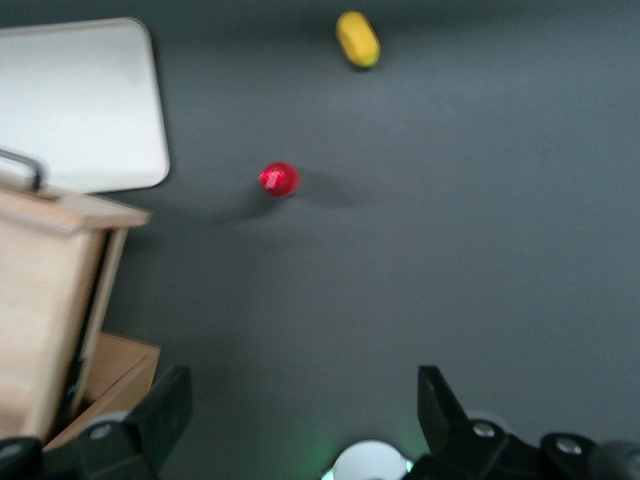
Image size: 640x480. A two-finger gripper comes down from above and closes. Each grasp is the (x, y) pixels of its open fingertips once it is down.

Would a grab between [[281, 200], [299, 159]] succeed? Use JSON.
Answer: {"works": false, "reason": "slips"}

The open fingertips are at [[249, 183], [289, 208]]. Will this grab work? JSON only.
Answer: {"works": false, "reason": "slips"}

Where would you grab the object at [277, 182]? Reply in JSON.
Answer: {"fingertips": [[271, 200], [288, 159]]}

